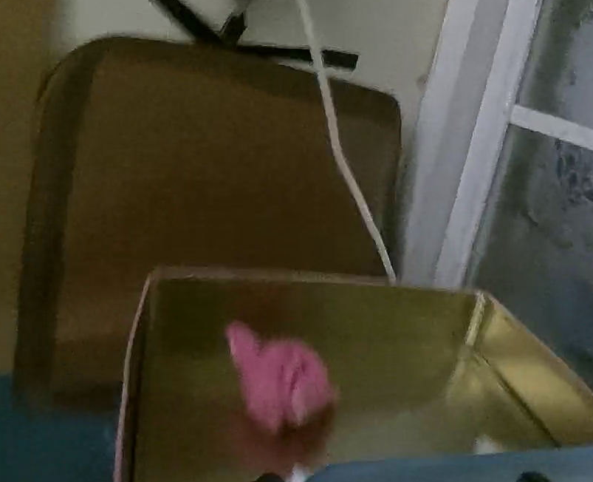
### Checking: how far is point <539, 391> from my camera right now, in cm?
37.5cm.

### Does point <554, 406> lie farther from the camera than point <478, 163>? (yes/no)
no

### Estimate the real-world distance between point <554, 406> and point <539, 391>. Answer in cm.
Somewhere around 2.2cm.

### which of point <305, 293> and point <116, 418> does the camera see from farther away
That's point <305, 293>.

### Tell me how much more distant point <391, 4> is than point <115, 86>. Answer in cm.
That's about 12.1cm.

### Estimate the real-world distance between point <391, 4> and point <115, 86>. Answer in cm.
Roughly 28.1cm.

